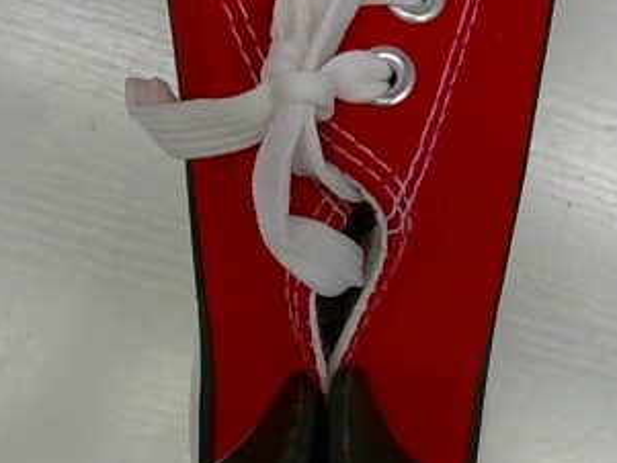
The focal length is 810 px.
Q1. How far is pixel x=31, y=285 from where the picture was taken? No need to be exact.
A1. 0.25 m

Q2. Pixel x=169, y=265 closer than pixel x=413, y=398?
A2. no

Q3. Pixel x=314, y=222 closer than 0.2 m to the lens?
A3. yes

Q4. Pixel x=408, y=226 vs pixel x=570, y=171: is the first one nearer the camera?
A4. yes

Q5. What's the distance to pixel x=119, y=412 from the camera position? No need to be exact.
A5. 0.26 m

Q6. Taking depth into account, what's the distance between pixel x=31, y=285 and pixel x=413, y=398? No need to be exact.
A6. 0.15 m

